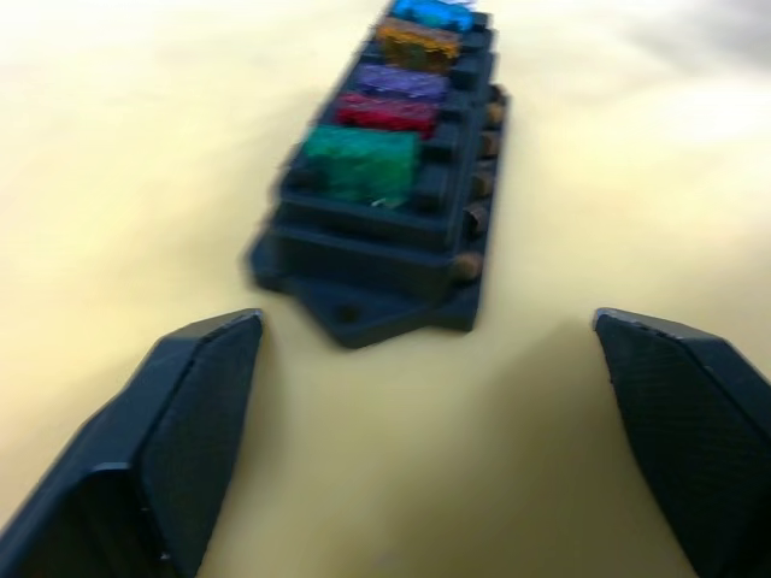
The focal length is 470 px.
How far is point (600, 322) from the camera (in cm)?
10.0
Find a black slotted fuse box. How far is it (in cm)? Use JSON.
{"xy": [362, 263], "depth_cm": 10.1}
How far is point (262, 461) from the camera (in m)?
0.087
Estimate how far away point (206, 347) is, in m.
0.071
